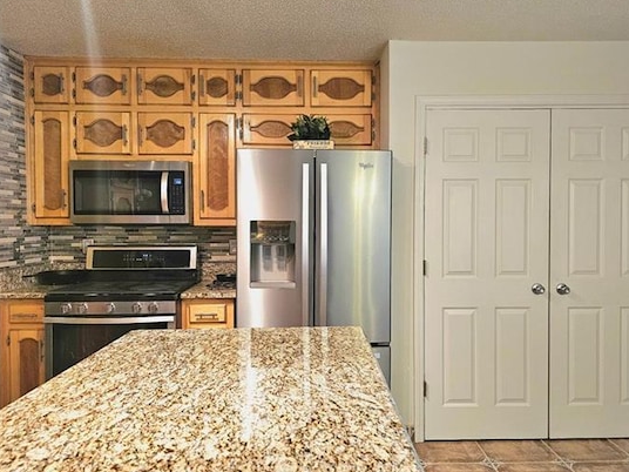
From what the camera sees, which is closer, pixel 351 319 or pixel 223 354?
pixel 223 354

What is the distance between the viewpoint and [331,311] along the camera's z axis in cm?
280

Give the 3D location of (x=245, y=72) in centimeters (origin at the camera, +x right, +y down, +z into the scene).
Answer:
(-47, -112, 335)

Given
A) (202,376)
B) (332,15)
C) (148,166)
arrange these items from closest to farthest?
(202,376) < (332,15) < (148,166)

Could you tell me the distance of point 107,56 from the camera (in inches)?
130

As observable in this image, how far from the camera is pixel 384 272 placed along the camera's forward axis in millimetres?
2809

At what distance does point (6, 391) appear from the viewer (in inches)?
121

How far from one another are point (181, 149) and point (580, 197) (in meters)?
2.61

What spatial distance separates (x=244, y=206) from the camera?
2.82 meters

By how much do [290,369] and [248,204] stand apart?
1.61 metres

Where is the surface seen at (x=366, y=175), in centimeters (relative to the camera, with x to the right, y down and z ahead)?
(30, -35, 279)

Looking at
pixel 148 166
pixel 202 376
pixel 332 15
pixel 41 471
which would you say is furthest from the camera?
pixel 148 166

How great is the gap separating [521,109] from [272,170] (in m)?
1.57

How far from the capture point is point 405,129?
298cm

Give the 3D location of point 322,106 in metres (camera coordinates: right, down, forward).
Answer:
(0.05, -0.89, 3.33)

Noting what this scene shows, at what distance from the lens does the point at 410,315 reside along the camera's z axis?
9.87ft

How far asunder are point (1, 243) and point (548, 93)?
3.52m

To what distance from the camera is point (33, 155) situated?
11.0 feet

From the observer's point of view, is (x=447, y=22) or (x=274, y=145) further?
(x=274, y=145)

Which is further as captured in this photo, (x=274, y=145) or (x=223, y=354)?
(x=274, y=145)

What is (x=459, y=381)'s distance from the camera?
2.99 metres

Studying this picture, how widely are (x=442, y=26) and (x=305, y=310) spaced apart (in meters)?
1.79

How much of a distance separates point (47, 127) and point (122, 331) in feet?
4.98
